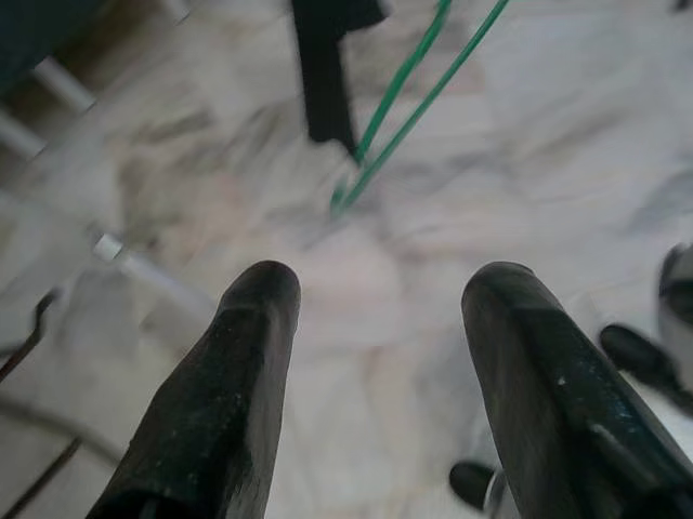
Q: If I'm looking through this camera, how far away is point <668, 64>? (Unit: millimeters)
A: 904
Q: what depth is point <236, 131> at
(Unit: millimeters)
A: 1102
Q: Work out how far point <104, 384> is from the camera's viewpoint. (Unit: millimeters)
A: 908
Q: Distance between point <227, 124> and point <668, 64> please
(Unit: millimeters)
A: 1002
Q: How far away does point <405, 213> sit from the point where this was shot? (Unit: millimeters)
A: 909
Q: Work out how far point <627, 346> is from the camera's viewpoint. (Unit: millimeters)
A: 688
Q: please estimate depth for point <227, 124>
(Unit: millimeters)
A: 1119
